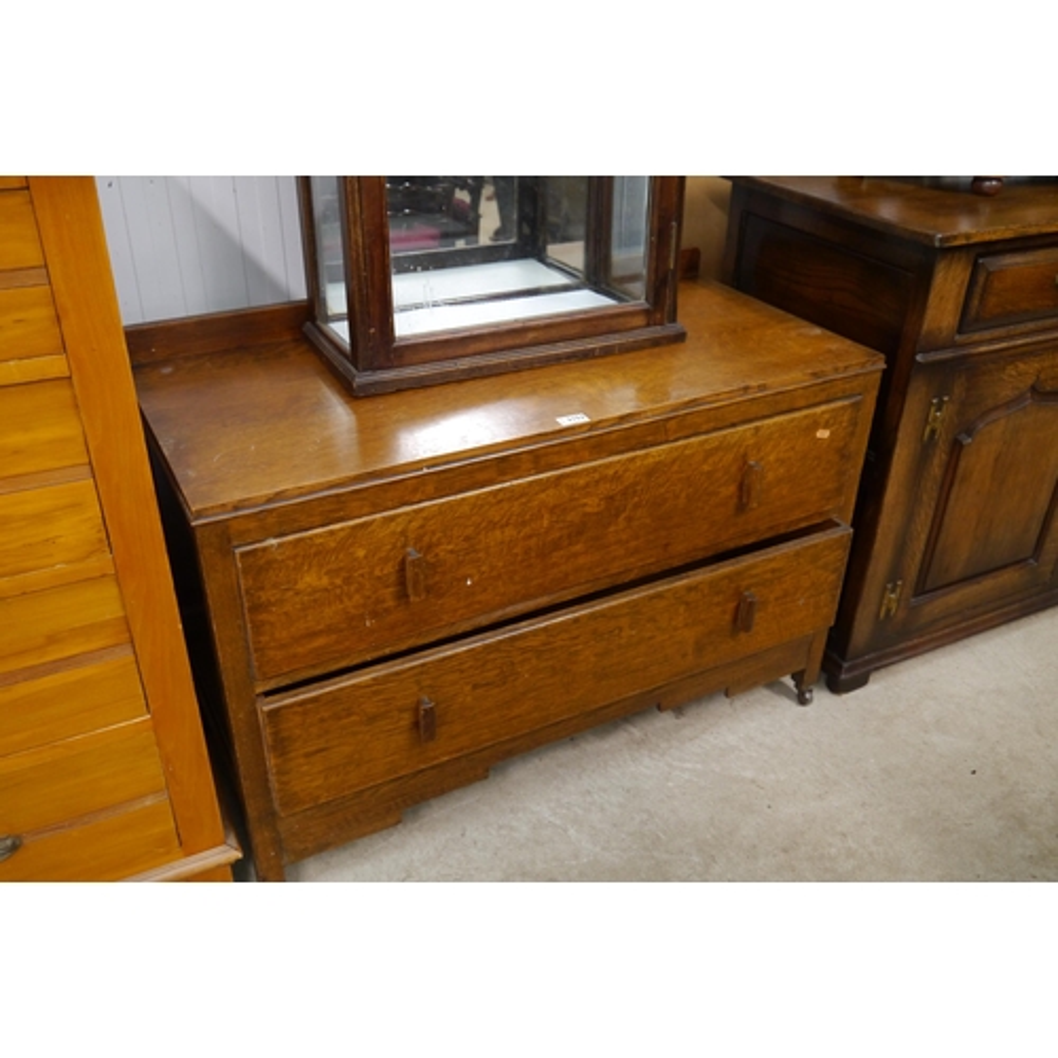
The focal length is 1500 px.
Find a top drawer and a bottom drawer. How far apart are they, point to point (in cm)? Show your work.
Top drawer: pixel (538, 542), depth ~ 213.9 cm
Bottom drawer: pixel (546, 669), depth ~ 227.5 cm
Offset across the image ~ 19.4 cm
Depth offset = 227.5 - 213.9 = 13.6 cm
Distance = sqrt(offset across the image**2 + depth offset**2) = sqrt(19.4**2 + 13.6**2) = 23.7 cm
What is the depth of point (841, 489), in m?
2.419
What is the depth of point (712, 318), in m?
2.444
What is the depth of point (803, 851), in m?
2.362
